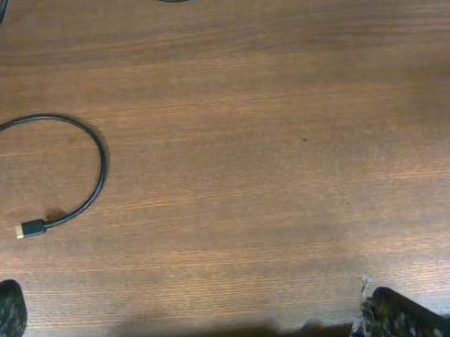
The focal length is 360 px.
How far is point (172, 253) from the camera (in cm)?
37.3
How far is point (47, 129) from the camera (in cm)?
40.0
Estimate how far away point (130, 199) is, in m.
0.384
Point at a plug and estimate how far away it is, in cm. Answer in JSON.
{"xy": [32, 227], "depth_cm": 36.8}
